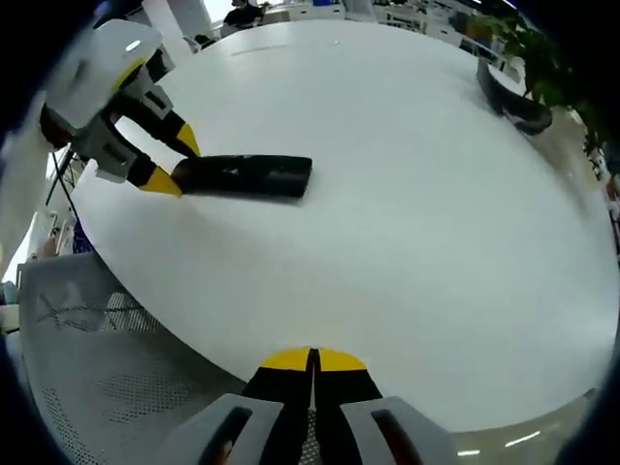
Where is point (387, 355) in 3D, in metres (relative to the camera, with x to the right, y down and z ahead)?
(0.048, 0.068, 0.113)

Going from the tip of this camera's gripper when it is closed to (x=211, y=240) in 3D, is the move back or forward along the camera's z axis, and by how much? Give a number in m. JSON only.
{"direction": "forward", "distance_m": 0.023}

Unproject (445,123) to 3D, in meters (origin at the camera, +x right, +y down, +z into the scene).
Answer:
(0.156, -0.149, 0.167)

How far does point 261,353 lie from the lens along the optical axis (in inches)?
4.82

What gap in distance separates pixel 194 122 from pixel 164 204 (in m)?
0.142

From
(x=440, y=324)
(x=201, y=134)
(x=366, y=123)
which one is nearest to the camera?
(x=440, y=324)

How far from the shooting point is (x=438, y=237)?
0.132 meters

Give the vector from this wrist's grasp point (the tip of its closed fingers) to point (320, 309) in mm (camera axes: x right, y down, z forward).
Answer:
(-6, -17, 0)

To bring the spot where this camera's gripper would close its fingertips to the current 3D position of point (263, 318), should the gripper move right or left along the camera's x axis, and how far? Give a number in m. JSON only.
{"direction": "left", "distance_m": 0.044}

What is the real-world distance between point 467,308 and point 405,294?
0.054 metres

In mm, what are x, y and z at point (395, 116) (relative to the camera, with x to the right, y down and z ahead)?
(91, -145, 173)

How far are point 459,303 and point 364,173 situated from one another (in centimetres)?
12.5

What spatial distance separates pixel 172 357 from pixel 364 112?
0.299 metres

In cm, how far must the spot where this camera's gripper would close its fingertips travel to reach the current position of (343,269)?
4.4

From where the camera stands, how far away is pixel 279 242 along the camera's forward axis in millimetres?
144

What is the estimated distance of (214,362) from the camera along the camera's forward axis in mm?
122

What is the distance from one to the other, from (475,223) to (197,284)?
233 millimetres

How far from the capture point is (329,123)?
17.6 centimetres

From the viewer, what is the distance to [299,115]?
0.607 ft

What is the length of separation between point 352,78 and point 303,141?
157 millimetres

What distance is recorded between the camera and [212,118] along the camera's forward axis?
20.8 centimetres

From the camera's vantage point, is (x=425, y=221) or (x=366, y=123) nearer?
(x=425, y=221)

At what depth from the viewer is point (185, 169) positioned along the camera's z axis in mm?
161

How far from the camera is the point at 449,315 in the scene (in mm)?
115

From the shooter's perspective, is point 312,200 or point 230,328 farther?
point 312,200

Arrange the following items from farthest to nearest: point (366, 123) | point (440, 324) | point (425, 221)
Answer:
point (366, 123)
point (425, 221)
point (440, 324)

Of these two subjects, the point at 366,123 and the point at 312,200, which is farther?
the point at 366,123
